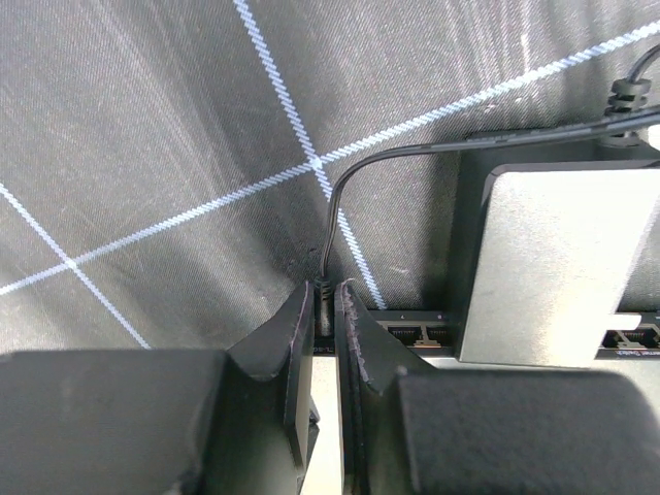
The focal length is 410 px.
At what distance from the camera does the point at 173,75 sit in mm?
117

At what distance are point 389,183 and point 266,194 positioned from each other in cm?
4.1

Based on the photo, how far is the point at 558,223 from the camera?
0.102 metres

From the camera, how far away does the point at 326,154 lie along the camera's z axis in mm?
128

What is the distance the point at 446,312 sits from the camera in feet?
0.493

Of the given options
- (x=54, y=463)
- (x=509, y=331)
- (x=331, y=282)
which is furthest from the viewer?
(x=331, y=282)

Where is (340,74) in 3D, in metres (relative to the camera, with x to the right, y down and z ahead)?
(0.003, -0.049, 0.115)

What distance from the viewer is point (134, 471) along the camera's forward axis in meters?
0.029

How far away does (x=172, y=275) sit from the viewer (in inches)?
6.13

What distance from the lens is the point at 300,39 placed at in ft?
0.364

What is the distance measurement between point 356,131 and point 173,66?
0.185 ft

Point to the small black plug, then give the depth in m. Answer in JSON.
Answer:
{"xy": [324, 307], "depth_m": 0.148}

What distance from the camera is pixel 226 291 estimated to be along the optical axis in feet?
0.521

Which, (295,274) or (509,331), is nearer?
(509,331)

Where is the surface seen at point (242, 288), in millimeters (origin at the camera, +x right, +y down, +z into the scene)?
(-35, 16, 158)

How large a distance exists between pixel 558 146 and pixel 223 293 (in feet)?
0.407

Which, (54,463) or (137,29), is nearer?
(54,463)
